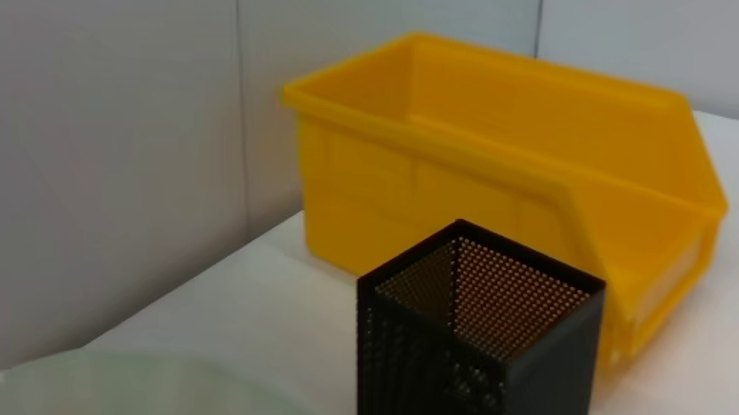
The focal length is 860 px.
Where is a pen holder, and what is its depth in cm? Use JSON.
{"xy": [481, 361], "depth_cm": 31.1}
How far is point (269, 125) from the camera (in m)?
0.591
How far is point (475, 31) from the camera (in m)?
0.761
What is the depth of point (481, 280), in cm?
39.1
